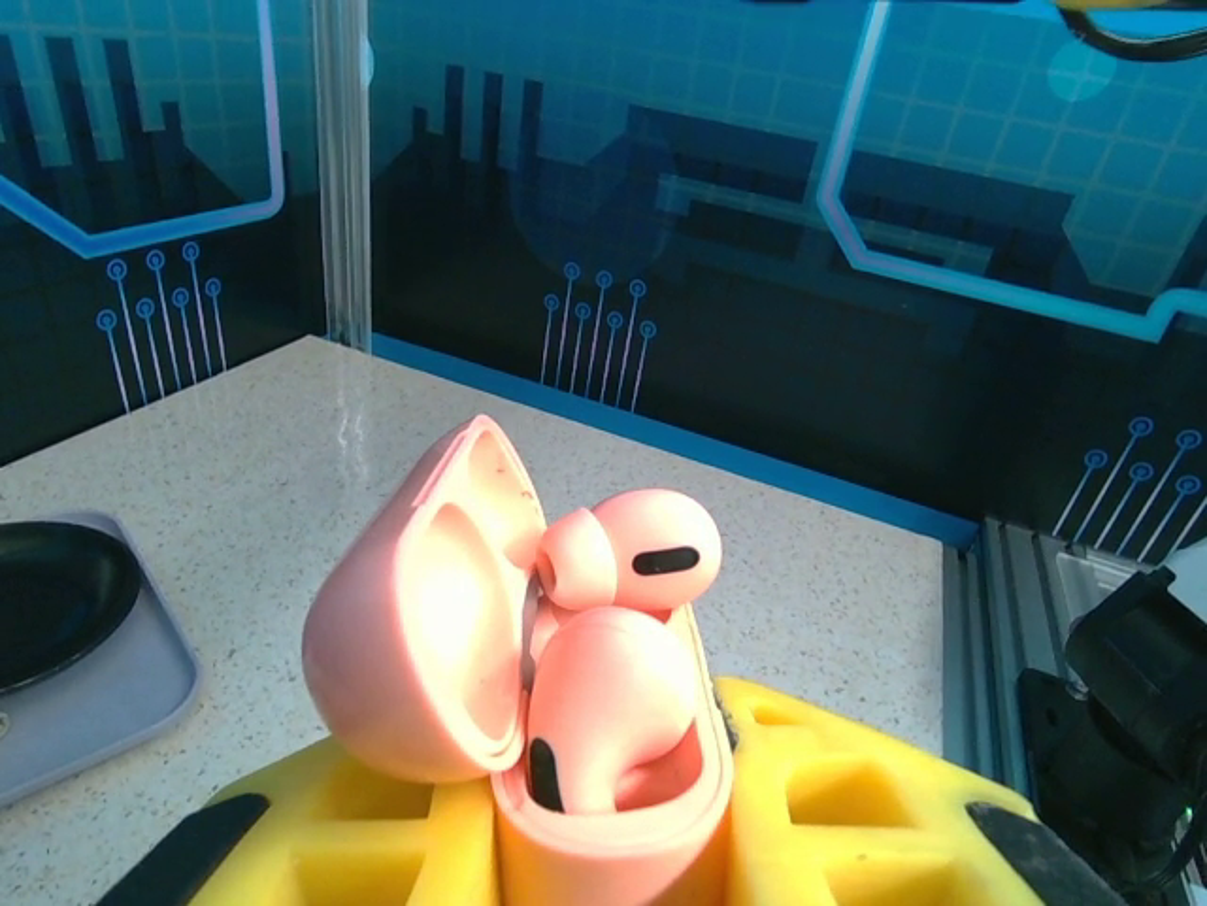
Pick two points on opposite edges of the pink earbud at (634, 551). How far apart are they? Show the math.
Physical span ≈ 2.1 cm
Opposite edges: (538, 551), (719, 551)
Apparent span = 719 − 538 = 181 px
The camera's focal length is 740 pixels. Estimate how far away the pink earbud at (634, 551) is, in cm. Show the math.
Depth = focal length × physical span ÷ apparent span = 740 × 2.1 ÷ 181 = 8.6 cm
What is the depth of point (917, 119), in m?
0.587
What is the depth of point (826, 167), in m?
0.628
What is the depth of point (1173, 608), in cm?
35.5
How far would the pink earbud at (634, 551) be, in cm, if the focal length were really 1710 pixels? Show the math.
Depth = focal length × physical span ÷ apparent span = 1710 × 2.1 ÷ 181 = 19.8 cm
